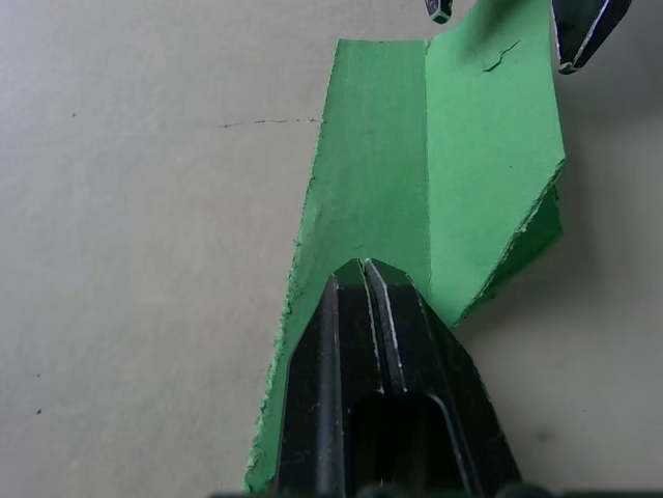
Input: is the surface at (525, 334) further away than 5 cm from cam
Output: Yes.
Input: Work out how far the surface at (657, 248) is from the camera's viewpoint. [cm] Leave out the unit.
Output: 11.1
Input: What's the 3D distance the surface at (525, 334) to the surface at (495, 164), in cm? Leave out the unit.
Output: 4.2
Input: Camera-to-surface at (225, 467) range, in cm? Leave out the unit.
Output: 8.3
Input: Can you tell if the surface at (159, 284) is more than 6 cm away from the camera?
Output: Yes.
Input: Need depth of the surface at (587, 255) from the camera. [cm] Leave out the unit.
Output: 11.0
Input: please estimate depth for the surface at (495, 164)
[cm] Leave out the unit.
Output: 9.8
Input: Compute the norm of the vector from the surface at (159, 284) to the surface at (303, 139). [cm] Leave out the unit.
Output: 6.1
